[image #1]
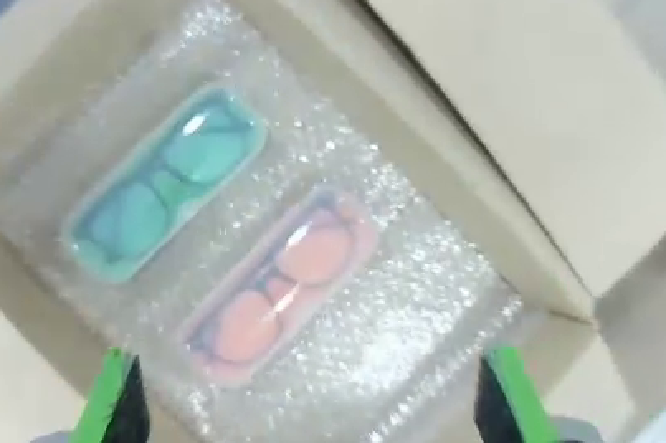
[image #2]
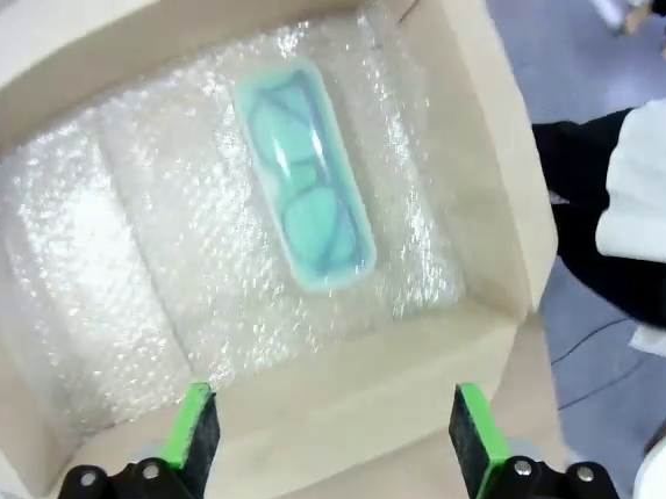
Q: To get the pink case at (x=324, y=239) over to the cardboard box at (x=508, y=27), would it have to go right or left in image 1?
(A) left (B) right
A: (B) right
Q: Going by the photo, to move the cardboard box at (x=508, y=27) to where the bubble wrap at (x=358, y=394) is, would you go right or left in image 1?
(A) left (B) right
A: (A) left
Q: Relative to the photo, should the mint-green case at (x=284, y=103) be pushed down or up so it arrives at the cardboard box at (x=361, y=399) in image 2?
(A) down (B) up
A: (A) down
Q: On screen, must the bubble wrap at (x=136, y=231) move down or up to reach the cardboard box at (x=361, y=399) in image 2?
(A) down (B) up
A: (A) down
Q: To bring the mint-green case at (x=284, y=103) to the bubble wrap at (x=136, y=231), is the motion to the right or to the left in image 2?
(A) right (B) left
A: (B) left
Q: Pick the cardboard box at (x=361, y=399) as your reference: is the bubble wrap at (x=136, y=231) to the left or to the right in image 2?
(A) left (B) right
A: (A) left
